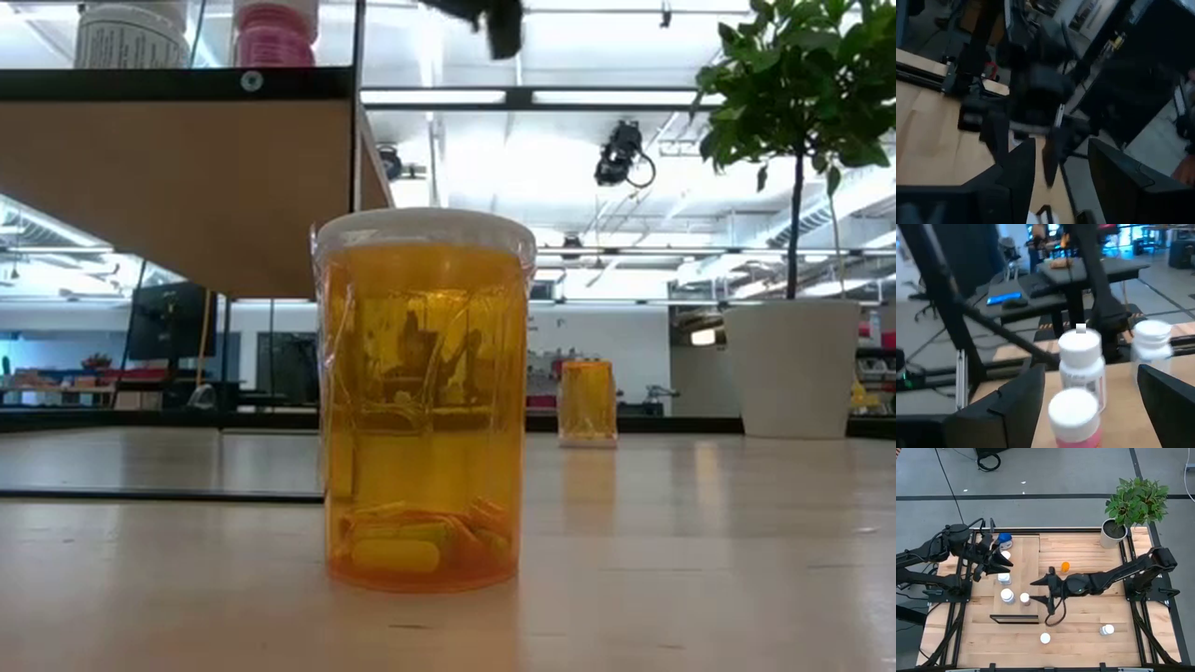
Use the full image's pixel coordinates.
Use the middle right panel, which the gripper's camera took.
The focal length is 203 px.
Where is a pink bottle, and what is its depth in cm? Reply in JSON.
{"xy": [1075, 414], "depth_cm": 14.7}
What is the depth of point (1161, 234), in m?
5.36
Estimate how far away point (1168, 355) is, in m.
0.23
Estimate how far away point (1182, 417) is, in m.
0.07
